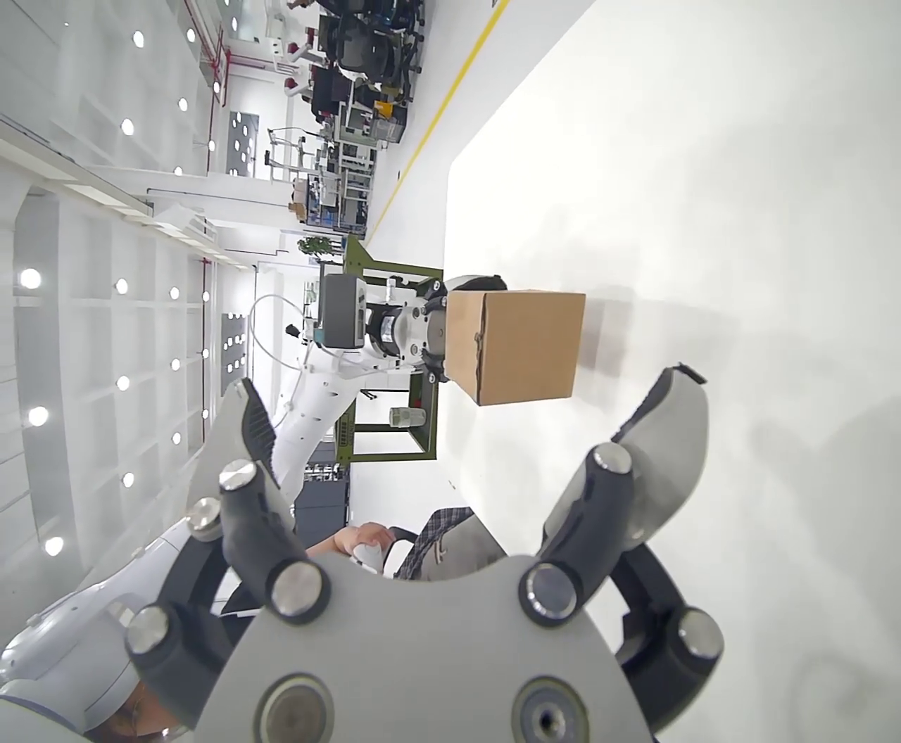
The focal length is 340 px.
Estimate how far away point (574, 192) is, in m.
0.310
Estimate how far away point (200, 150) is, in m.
5.570
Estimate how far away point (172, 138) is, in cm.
495.7
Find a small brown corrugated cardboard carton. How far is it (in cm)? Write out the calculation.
Location: (511, 347)
Opposite edges: (515, 290), (515, 402)
Apparent size = 402 - 290 = 112 px
Physical size ~ 8.3 cm
Depth = focal length * physical size / apparent size = 340 * 8.3 / 112 = 25.2 cm
